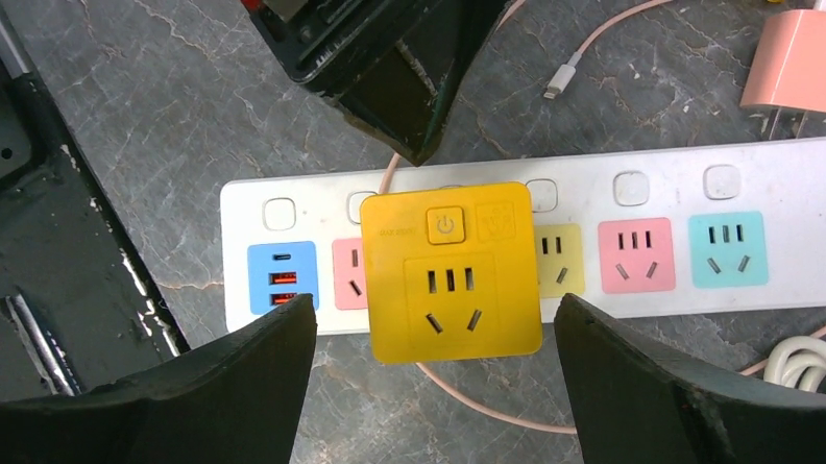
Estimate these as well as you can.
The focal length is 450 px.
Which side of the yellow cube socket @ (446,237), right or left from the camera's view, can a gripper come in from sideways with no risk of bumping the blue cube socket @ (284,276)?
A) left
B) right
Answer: B
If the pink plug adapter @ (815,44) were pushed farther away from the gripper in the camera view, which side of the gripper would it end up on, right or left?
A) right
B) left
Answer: A
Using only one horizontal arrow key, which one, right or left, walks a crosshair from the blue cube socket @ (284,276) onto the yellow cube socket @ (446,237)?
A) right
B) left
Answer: A
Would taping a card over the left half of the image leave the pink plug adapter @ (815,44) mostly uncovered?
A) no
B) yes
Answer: B
